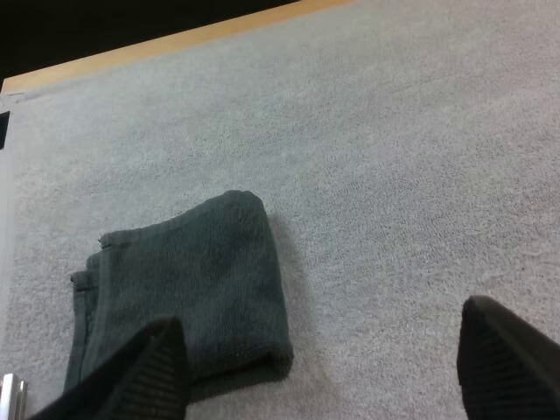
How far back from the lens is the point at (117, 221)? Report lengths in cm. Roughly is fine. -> Around 53 cm.
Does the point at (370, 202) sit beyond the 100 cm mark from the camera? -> No.
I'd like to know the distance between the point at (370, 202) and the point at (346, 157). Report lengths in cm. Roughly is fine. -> About 7 cm apart.
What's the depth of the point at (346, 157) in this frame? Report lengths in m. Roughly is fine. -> Looks like 0.52 m.
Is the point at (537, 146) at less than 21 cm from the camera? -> No.
